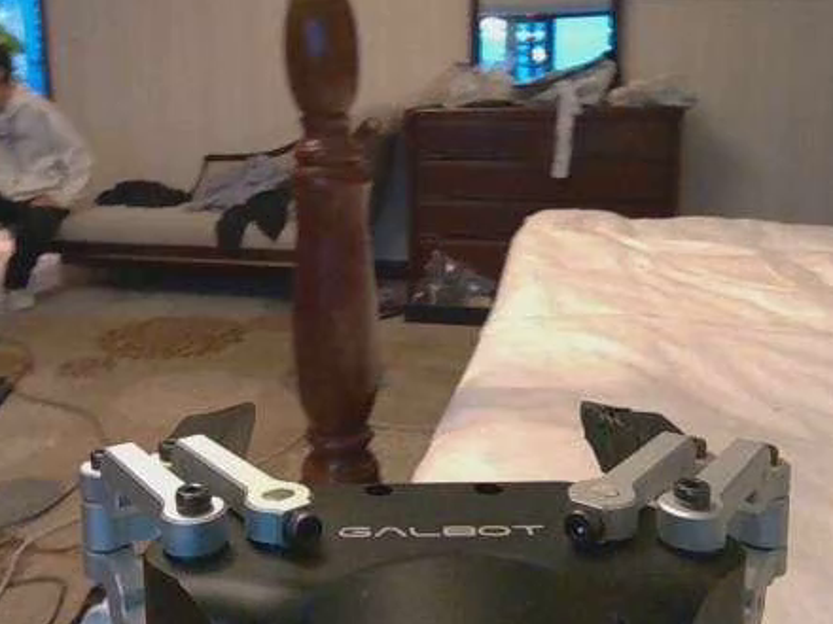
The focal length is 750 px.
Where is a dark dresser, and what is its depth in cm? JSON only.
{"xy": [478, 161], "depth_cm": 330.4}
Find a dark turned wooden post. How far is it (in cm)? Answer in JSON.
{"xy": [334, 280], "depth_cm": 80.1}
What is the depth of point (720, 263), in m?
1.30
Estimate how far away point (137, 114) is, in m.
4.18
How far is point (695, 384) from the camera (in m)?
0.73
